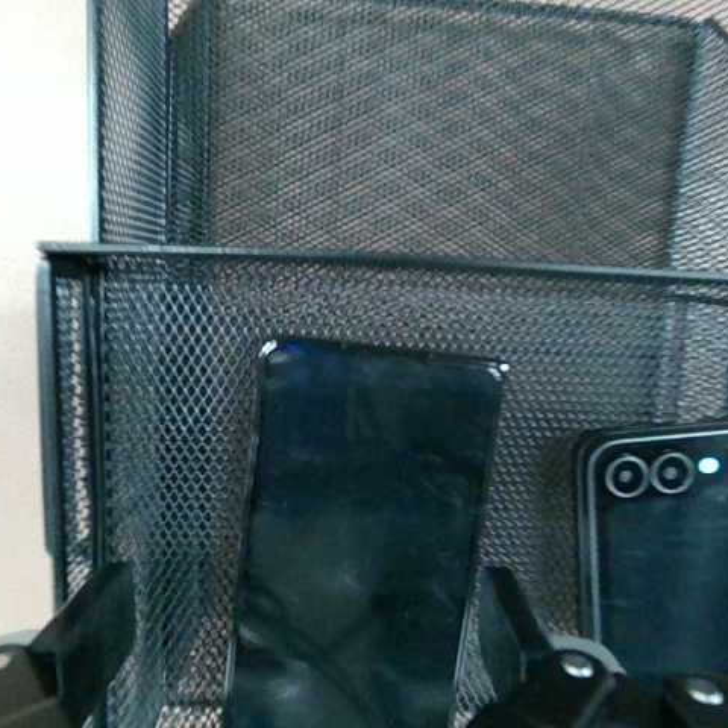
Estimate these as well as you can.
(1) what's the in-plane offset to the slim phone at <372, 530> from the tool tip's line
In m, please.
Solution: 0.017 m right; 0.009 m up
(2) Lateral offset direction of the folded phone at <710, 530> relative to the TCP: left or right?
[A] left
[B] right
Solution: [B] right
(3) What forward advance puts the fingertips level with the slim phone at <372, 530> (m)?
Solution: 0.012 m
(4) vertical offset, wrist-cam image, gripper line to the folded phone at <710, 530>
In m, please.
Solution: 0.010 m up
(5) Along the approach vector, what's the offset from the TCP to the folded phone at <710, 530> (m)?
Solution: 0.008 m
